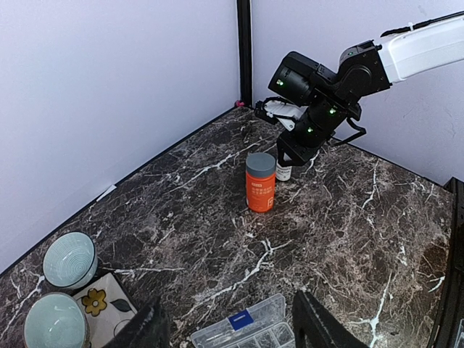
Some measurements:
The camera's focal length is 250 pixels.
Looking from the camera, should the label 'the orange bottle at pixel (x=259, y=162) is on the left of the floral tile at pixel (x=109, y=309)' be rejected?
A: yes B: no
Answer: A
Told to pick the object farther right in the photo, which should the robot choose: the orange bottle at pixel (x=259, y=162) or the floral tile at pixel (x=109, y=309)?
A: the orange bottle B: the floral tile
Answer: A
